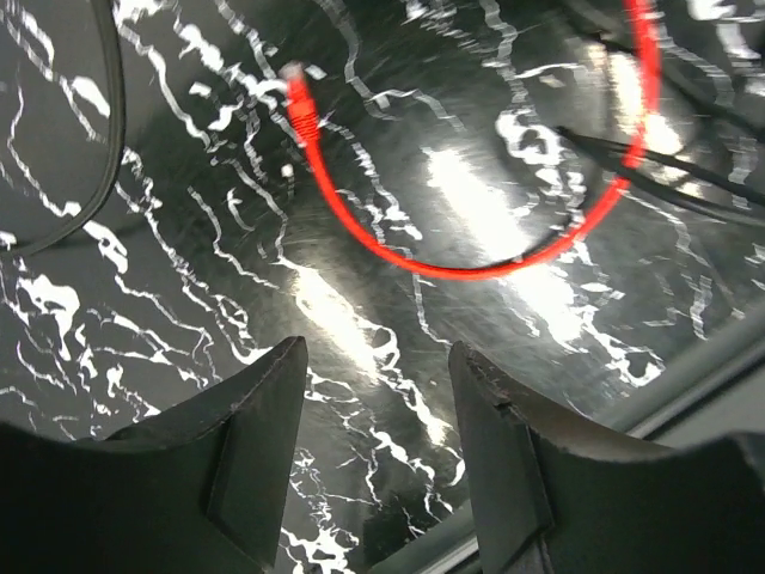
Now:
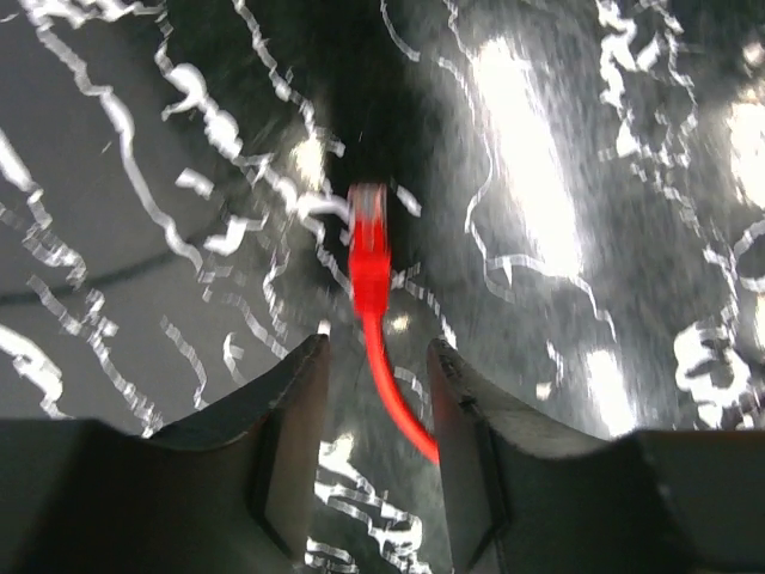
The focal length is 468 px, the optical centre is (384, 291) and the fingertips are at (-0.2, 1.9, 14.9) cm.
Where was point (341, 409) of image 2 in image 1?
[309, 229]
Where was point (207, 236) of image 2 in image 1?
[210, 121]
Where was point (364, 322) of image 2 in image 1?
[307, 153]
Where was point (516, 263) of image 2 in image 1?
[387, 95]
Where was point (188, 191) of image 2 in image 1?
[196, 96]
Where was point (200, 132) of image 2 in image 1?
[199, 60]
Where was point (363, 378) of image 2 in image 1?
[319, 201]
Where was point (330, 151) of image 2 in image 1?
[269, 53]
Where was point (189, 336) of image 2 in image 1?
[206, 196]
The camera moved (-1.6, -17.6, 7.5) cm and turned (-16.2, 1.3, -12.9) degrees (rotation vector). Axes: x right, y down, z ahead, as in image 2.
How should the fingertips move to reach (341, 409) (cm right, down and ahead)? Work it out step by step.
Match in image 1: (309, 229)
Lens distortion: small
Without the rotation = (309, 229) rotated by (16.2, -1.3, 12.9) degrees = (324, 67)
Shift in y = 67 - 409 = -342 px
Pixels from centre = 67 - 291 = -224 px
Depth = (focal length * move down - pixels from centre * move ahead) / shift = (468 * (-17.6) - (-224) * 7.5) / (-342) = (-8236.8 - (-1680)) / (-342) = -6556.8 / (-342) = 19.2 cm
Right of the camera = (x - centre x) * depth / focal length = (341 - 384) * 19.2 / 468 = -1.8 cm
Down from the camera = (y - centre y) * depth / focal length = (409 - 291) * 19.2 / 468 = 4.8 cm
Offset = (right, down, depth) - fingertips = (-1.8, 4.8, 19.2) - (-0.2, 1.9, 14.9) = (-1.6, 2.9, 4.3) cm
Would the fingertips close on that exact spot? no
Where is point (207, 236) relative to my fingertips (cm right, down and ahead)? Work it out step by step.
Match in image 1: (210, 121)
Lens distortion: small
Without the rotation = (210, 121) rotated by (16.2, -1.3, 12.9) degrees = (233, -98)
Shift in y = -98 - 236 = -334 px
Pixels from centre = -98 - 291 = -389 px
Depth = (focal length * move down - pixels from centre * move ahead) / shift = (468 * (-17.6) - (-389) * 7.5) / (-334) = (-8236.8 - (-2917.5)) / (-334) = -5319.3 / (-334) = 15.9 cm
Right of the camera = (x - centre x) * depth / focal length = (207 - 384) * 15.9 / 468 = -6.0 cm
Down from the camera = (y - centre y) * depth / focal length = (236 - 291) * 15.9 / 468 = -1.9 cm
Offset = (right, down, depth) - fingertips = (-6.0, -1.9, 15.9) - (-0.2, 1.9, 14.9) = (-5.8, -3.8, 1.0) cm
Would the fingertips close on that exact spot? no
